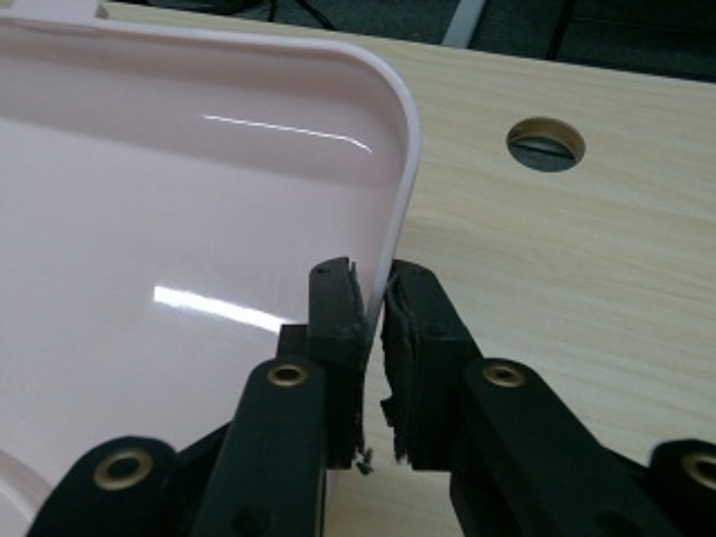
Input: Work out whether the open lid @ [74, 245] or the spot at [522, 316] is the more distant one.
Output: The spot at [522, 316].
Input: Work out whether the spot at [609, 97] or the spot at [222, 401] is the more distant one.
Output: The spot at [609, 97].
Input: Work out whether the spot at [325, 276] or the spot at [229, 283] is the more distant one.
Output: The spot at [229, 283].
